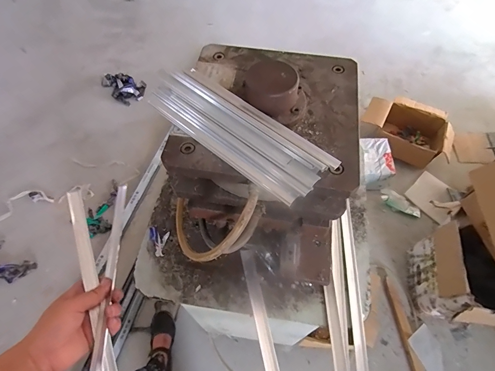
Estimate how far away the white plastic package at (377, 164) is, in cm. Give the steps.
Edges: (377, 138), (377, 189)
Physical size: about 26.2 cm
Apparent size = 189 - 138 = 51 px
Focal length: about 310 px
Distance from the camera = focal length * physical size / apparent size = 310 * 26.2 / 51 = 159.3 cm
